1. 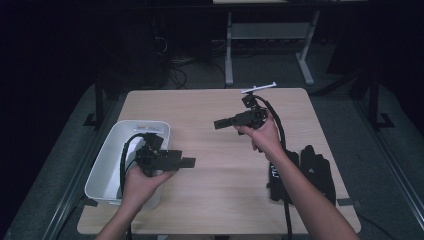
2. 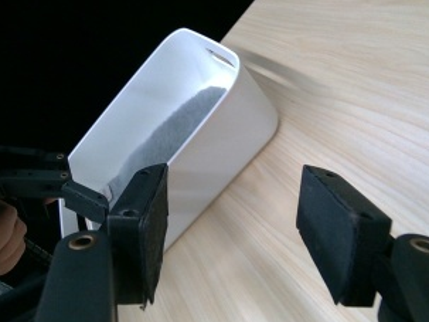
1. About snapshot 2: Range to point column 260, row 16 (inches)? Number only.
18.9
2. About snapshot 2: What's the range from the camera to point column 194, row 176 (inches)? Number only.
12.2
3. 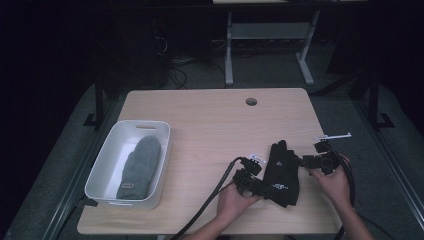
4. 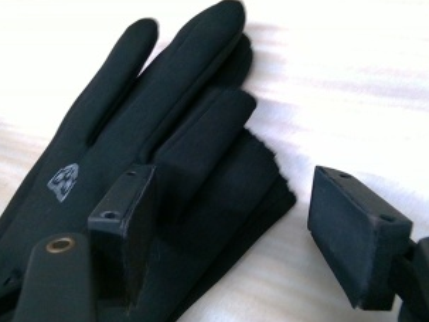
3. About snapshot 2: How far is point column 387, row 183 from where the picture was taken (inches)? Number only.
9.9
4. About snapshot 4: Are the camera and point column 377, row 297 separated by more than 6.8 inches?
No
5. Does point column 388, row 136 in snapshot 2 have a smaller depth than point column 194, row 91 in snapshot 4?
No
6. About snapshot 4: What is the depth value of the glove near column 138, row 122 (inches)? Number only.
4.9
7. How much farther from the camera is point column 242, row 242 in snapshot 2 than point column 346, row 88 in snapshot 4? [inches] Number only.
7.0
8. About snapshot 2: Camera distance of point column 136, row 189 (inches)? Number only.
3.3
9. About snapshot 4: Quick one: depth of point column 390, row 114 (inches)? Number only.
4.8
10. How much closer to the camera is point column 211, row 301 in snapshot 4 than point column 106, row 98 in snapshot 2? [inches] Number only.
36.0
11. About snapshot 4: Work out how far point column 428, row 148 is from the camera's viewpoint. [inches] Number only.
4.5
